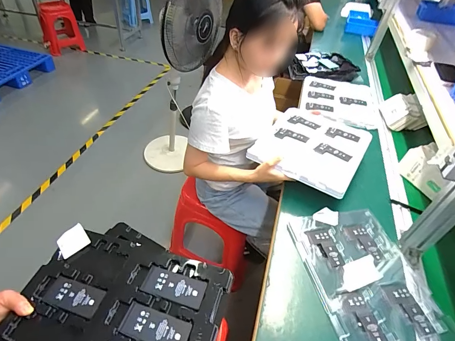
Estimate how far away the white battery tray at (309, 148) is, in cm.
87.8
